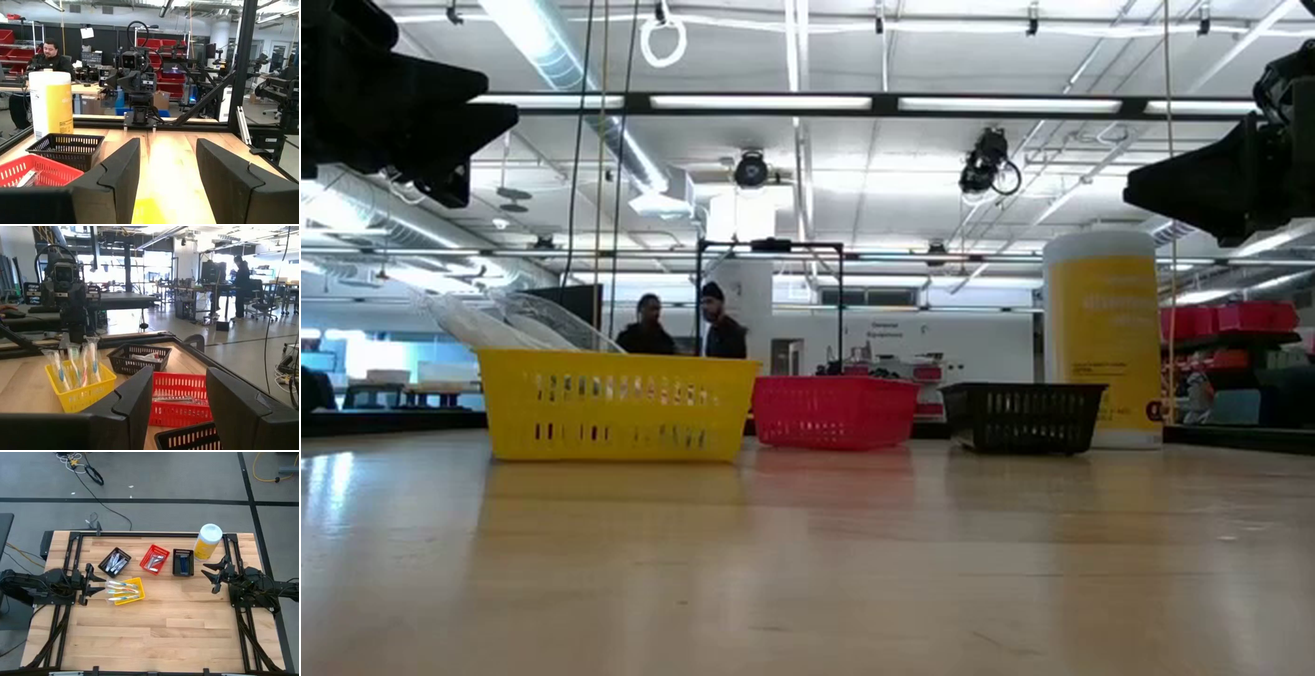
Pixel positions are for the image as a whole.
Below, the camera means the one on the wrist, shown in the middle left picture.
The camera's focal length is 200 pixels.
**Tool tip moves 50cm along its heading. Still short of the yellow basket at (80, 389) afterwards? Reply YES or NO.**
NO

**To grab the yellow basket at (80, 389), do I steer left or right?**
The answer is left.

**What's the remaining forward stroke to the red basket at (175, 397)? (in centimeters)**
26.1cm in the pointing direction.

